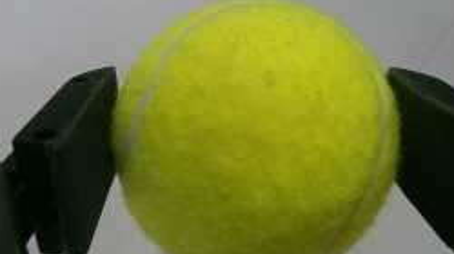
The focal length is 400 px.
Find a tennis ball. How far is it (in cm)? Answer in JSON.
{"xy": [255, 118], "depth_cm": 7.0}
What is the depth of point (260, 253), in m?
0.077
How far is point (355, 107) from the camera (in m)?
0.075
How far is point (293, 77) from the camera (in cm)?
7.1
